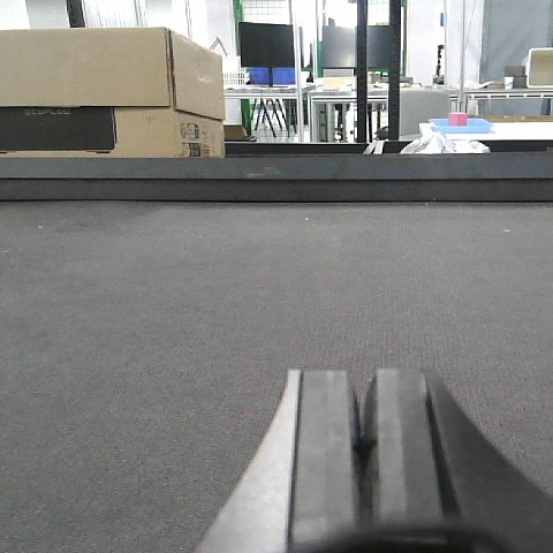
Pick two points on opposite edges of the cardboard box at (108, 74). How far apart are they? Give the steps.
True span ≈ 21.5 cm
Edge pixels: (108, 29), (108, 156)
Span in pixels = 156 - 29 = 127 px
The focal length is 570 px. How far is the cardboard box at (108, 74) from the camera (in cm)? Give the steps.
Distance = focal length · true span / span in pixels = 570 · 21.5 / 127 = 96.5 cm
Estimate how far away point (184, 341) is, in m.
0.522
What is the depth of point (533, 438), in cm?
37.5
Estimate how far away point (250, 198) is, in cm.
102.2
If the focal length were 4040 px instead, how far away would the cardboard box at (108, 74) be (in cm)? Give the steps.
Distance = focal length · true span / span in pixels = 4040 · 21.5 / 127 = 683.9 cm
